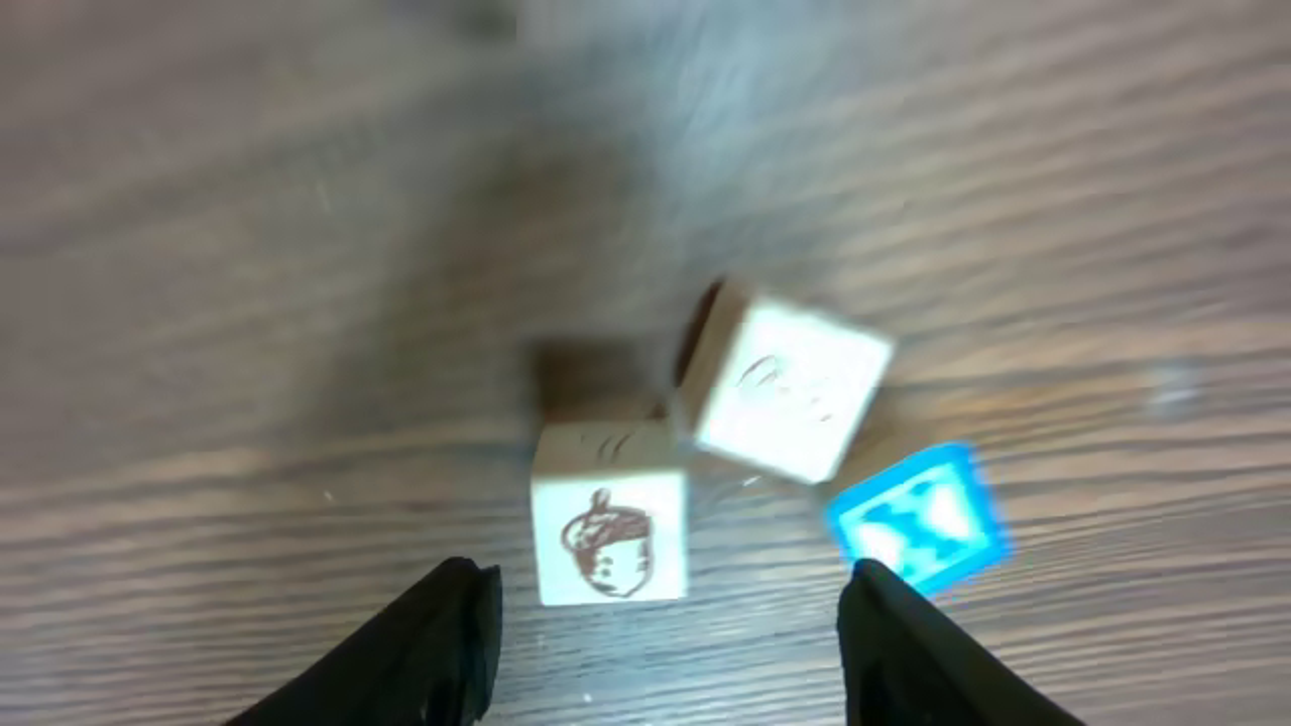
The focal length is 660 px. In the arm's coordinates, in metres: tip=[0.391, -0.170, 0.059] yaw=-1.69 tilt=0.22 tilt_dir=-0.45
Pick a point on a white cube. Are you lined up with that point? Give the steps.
White cube: at (608, 464)
Going straight down, the gripper lands at: (629, 485)
Gap right in the picture: about -0.004 m
Gap up in the picture: about 0.002 m
Picture right, in the arm's axes = (cos(yaw), sin(yaw)) = (cos(-1.69), sin(-1.69)) = (-0.119, -0.993)
Picture up, in the arm's axes = (-sin(yaw), cos(yaw)) = (0.993, -0.119)
Move = gap right * picture right + gap up * picture up = -0.004 * (-0.119, -0.993) + 0.002 * (0.993, -0.119) = (0.002, 0.004) m
Target = tip + move = (0.391, -0.170) + (0.002, 0.004) = (0.393, -0.166) m
Length of the move = sqrt(0.002^2 + 0.004^2) = 0.004 m
Lined up (within 0.02 m)? 0.004 < 0.02, so yes
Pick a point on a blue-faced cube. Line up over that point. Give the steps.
Blue-faced cube: at (912, 521)
Going straight down, the gripper lands at: (629, 485)
Gap right in the picture: about 0.058 m
Gap up in the picture: about -0.008 m
Picture right, in the arm's axes = (cos(yaw), sin(yaw)) = (cos(-1.69), sin(-1.69)) = (-0.119, -0.993)
Picture up, in the arm's axes = (-sin(yaw), cos(yaw)) = (0.993, -0.119)
Move = gap right * picture right + gap up * picture up = 0.058 * (-0.119, -0.993) + (-0.008) * (0.993, -0.119) = (-0.015, -0.057) m
Target = tip + move = (0.391, -0.170) + (-0.015, -0.057) = (0.376, -0.227) m
Length of the move = sqrt((-0.015)^2 + (-0.057)^2) = 0.059 m
Lined up already (within 0.02 m)? 0.059 >= 0.02, so no
